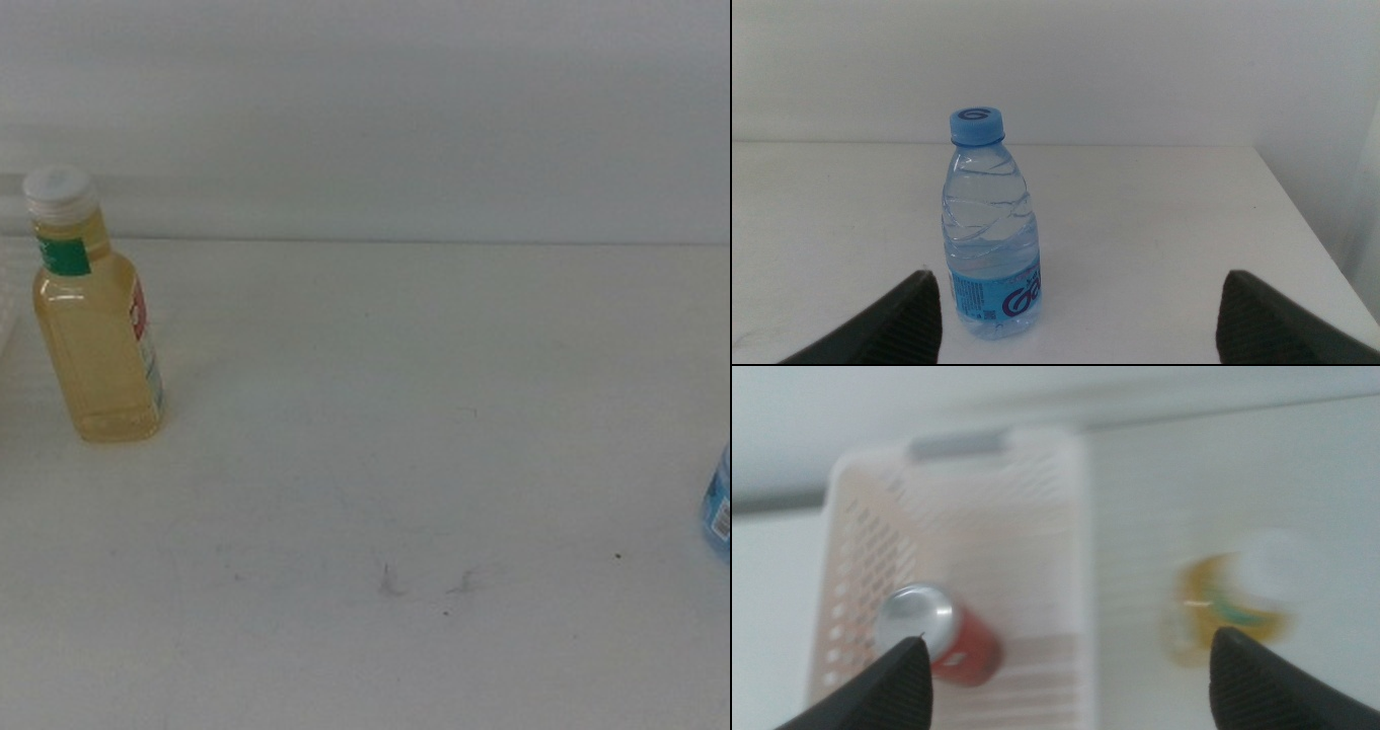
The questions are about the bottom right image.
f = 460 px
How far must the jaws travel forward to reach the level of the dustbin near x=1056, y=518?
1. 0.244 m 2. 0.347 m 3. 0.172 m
2
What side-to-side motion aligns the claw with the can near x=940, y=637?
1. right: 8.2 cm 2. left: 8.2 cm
2
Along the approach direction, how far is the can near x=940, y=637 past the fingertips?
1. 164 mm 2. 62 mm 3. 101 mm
1
